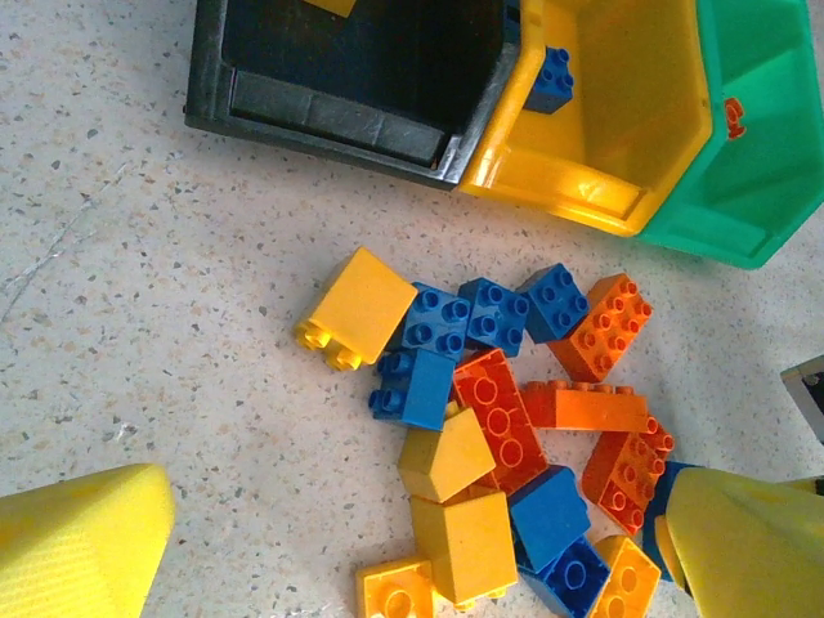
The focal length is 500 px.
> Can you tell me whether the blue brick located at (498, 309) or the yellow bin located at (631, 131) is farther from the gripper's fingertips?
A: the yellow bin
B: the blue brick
A
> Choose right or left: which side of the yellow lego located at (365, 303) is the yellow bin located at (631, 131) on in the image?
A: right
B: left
A
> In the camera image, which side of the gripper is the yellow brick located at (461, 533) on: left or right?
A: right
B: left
A
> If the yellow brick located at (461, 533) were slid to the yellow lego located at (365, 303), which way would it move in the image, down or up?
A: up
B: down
A
